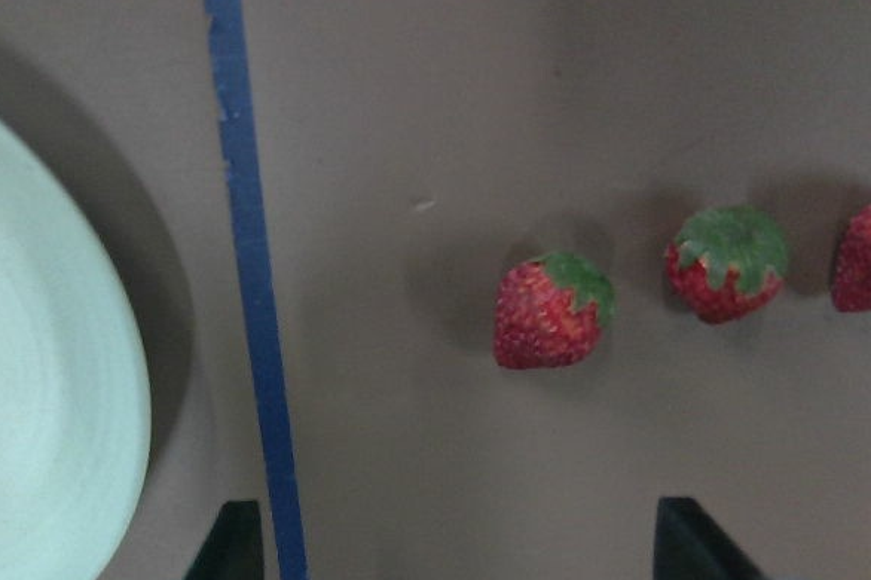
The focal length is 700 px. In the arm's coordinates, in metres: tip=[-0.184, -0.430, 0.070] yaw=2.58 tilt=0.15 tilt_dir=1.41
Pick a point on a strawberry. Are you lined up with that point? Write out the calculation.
Strawberry: pixel (555, 298)
Where the gripper would land: (435, 399)
Offset right in the picture ≈ 0.030 m
Offset up in the picture ≈ 0.040 m
Picture right, in the arm's axes = (cos(yaw), sin(yaw)) = (cos(2.58), sin(2.58)) = (-0.846, 0.533)
Picture up, in the arm's axes = (-sin(yaw), cos(yaw)) = (-0.533, -0.846)
Move = offset right * picture right + offset up * picture up = 0.030 * (-0.846, 0.533) + 0.040 * (-0.533, -0.846) = (-0.047, -0.018) m
New position = tip + move = (-0.184, -0.430) + (-0.047, -0.018) = (-0.231, -0.448) m
Distance to move = sqrt((-0.047)^2 + (-0.018)^2) = 0.050 m
Lined up (within 0.02 m)? 0.050 >= 0.02, so no
